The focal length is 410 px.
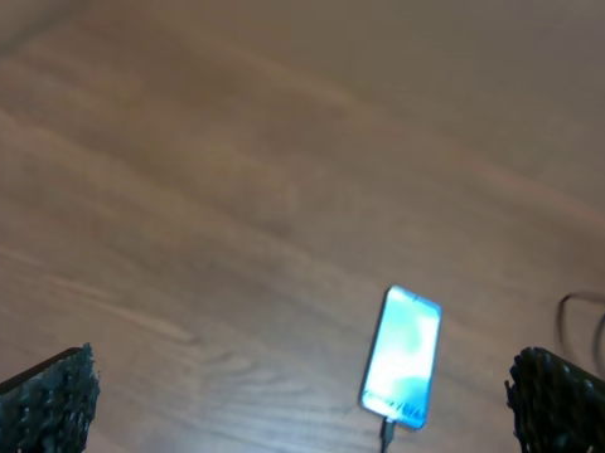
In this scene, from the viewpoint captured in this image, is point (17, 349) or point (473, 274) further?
point (473, 274)

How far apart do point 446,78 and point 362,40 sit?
0.515 feet

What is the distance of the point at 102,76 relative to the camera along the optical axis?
2.049 ft

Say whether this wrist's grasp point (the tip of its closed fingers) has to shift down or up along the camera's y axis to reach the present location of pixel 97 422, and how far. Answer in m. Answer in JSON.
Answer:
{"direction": "down", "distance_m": 0.148}

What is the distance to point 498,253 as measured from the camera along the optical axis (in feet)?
2.076

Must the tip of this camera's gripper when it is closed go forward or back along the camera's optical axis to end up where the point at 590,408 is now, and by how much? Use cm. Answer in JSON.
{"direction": "back", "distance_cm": 2.3}

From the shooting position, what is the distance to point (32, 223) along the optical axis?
461 mm

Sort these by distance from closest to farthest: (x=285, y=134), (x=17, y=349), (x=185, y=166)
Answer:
(x=17, y=349) < (x=185, y=166) < (x=285, y=134)

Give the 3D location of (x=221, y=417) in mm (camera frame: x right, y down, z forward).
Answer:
(-81, 190, 403)

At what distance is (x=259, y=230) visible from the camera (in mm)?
540

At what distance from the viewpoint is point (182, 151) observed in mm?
580

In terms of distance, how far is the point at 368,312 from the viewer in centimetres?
51.5

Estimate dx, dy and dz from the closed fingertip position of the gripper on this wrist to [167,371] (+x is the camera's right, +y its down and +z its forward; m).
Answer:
(-0.135, 0.114, 0.317)

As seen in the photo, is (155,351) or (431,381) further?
(431,381)

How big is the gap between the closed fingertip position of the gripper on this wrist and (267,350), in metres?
0.375

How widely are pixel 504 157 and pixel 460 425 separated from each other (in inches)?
19.95

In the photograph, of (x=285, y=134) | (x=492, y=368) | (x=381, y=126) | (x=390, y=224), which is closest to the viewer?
(x=492, y=368)

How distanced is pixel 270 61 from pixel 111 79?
0.282 meters

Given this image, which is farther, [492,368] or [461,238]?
[461,238]

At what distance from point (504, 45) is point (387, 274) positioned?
40.6 centimetres

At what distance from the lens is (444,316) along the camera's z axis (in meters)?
0.542

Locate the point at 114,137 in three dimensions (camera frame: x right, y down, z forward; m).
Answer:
(-0.263, -0.124, 0.563)

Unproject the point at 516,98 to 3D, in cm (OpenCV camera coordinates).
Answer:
(35.6, -21.3, 68.7)

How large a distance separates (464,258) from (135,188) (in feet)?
1.552

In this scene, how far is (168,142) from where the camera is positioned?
582 millimetres

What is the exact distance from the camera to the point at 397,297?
529mm

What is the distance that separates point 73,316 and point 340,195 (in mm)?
381
